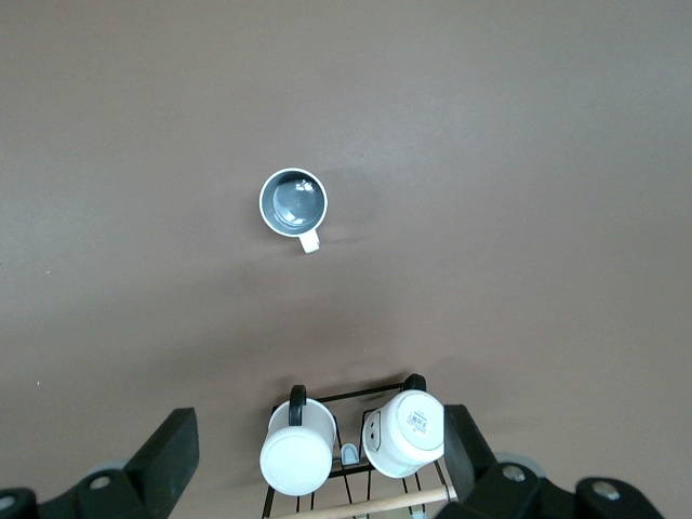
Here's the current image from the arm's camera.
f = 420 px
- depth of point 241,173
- ~58cm
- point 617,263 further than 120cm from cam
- no
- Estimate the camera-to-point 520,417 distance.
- ~65cm
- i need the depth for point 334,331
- ~62cm
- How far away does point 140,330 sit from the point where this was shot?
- ~61cm
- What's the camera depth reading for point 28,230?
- ~58cm
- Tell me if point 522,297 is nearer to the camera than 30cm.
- no
